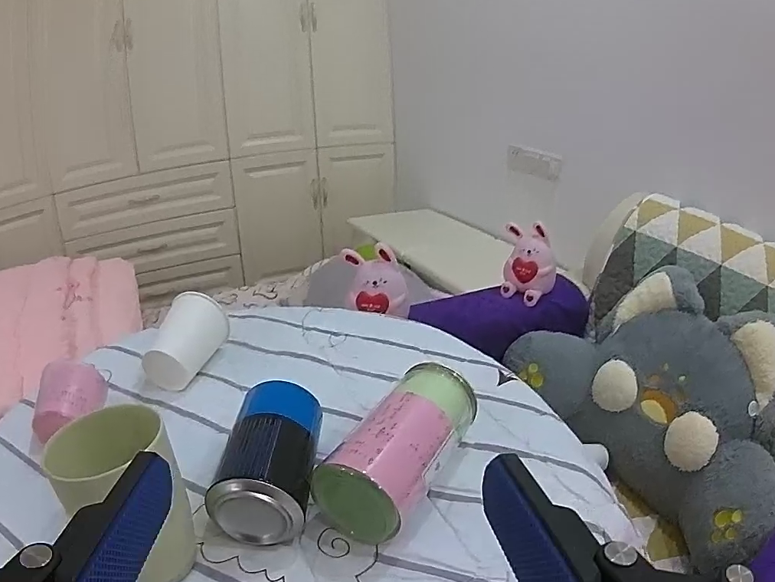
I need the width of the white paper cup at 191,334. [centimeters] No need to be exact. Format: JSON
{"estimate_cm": 6}

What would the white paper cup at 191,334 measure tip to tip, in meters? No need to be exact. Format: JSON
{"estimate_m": 0.10}

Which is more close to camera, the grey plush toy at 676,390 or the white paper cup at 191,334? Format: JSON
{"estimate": "white paper cup"}

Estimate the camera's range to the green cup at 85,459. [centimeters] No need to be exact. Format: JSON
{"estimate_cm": 27}

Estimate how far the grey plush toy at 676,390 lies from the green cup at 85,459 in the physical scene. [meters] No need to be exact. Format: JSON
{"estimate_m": 0.78}

